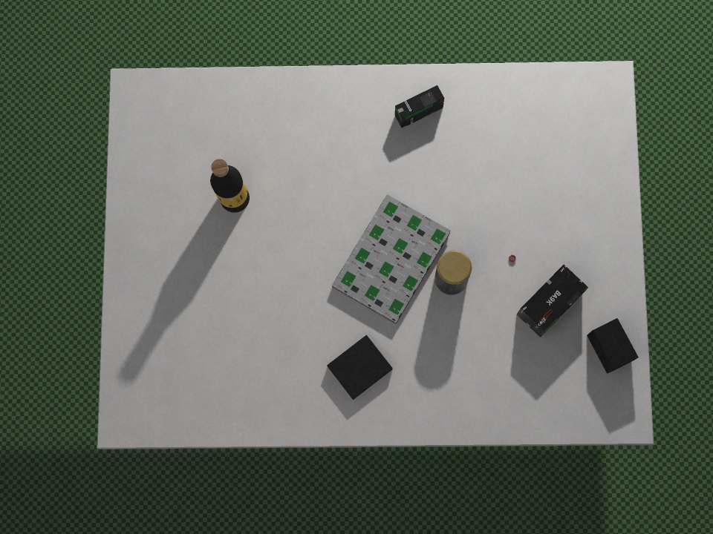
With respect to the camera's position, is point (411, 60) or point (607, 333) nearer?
point (607, 333)

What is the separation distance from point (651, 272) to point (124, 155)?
58.88 inches

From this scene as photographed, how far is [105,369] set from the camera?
2401 millimetres

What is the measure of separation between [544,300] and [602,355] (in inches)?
6.15

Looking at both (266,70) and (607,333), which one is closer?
(607,333)

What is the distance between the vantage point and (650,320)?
3225 millimetres

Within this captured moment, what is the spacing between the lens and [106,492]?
3174 mm

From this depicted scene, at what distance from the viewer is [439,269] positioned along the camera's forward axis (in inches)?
90.50

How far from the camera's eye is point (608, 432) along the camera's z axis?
7.716ft

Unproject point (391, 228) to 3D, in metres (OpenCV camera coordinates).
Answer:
(0.070, -0.076, 2.419)

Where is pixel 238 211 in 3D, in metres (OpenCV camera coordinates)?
(-0.239, -0.112, 2.453)

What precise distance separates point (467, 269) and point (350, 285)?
0.245m

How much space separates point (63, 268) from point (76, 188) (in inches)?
8.88

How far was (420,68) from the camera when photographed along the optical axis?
250.5cm

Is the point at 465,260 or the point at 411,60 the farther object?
the point at 411,60

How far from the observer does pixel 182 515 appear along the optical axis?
3158mm

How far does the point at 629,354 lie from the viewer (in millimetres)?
2309
